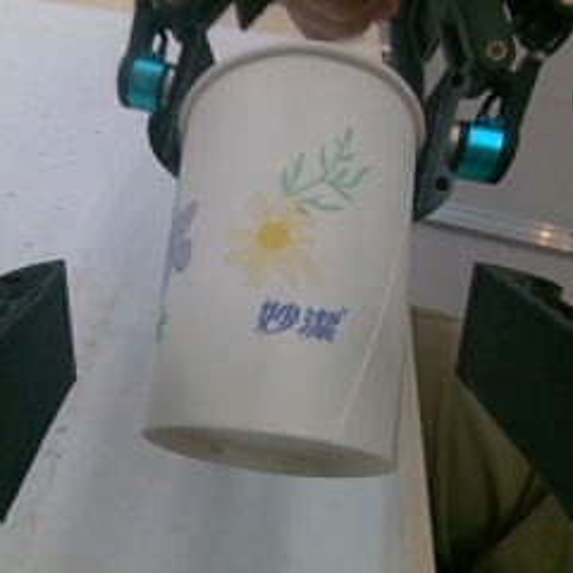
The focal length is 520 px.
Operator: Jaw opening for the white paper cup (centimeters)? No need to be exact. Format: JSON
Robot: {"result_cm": 5}
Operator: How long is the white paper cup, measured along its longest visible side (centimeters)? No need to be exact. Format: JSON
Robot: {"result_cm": 9}
